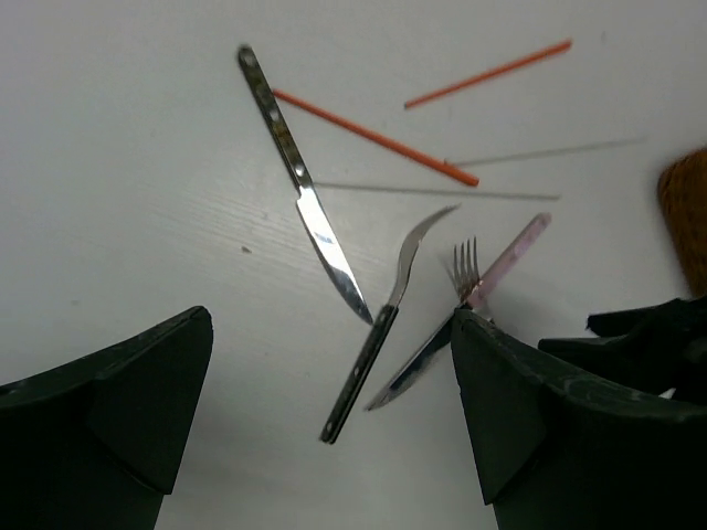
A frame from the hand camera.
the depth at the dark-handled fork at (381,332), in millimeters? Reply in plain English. The depth is 342 mm.
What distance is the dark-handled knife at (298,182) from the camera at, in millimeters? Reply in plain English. About 332 mm.
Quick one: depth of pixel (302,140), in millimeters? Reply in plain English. Its depth is about 340 mm.
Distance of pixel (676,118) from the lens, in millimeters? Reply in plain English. 445 mm, roughly.
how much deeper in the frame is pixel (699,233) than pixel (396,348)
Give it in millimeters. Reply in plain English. Looks like 59 mm.
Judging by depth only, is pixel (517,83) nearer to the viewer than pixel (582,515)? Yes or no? No.
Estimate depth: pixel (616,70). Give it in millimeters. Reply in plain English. 429 mm, roughly.
